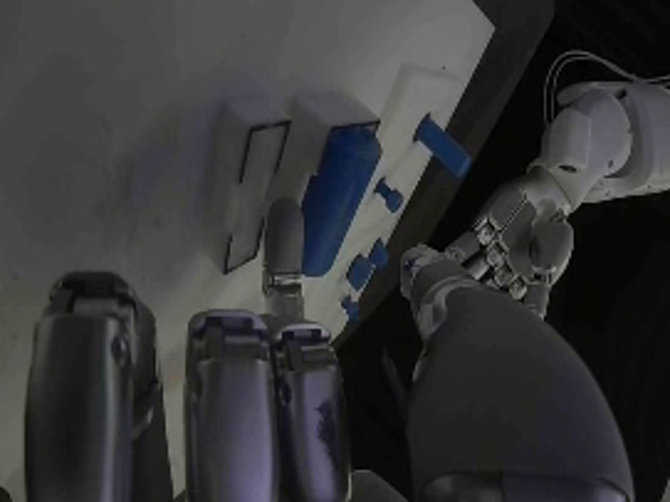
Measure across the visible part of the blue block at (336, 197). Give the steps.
True span: about 2.2 cm
Edges: (307, 186), (358, 206)
Apparent span = sqrt((358 - 307)^2 + (206 - 186)^2) = 55 px
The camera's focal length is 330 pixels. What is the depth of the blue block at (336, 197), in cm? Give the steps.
Depth = focal length * true span / apparent span = 330 * 2.2 / 55 = 13.2 cm
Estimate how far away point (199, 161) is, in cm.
9.8
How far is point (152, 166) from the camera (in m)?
0.084
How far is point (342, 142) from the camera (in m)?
0.122
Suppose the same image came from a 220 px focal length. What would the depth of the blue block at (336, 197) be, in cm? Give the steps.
Depth = focal length * true span / apparent span = 220 * 2.2 / 55 = 8.8 cm
